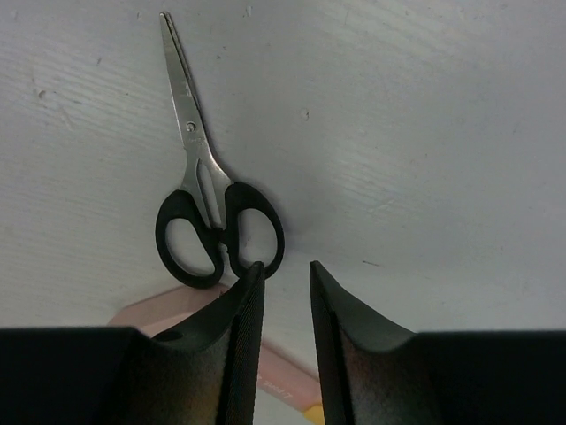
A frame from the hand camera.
### So is the spot at [201, 317] further from the camera than 3.8 cm, would you say?
Yes

### Compared with the spot at [251, 25], is the spot at [251, 199] farther from the camera?
Yes

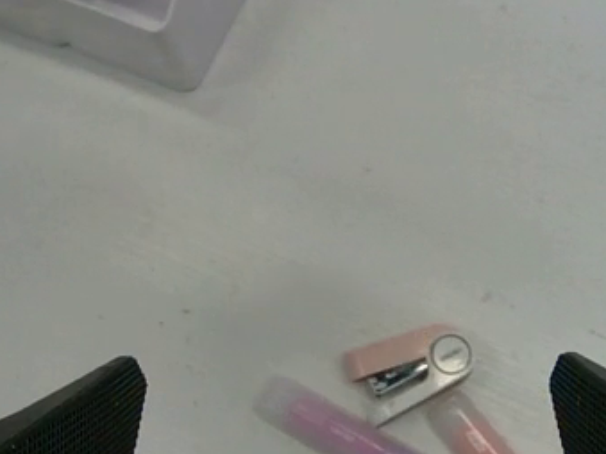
### So is the spot at [47, 338] further from the camera than 20 cm, would you say?
Yes

### Compared with the spot at [496, 29], is the spot at [444, 370] farther from the camera?
No

